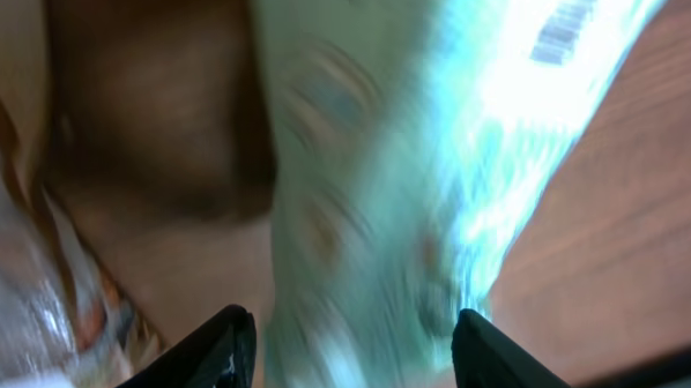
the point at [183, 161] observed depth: 9 cm
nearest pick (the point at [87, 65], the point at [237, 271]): The point at [87, 65]
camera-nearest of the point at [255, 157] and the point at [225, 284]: The point at [255, 157]
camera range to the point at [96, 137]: 8 cm
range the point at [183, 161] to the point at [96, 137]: 2 cm
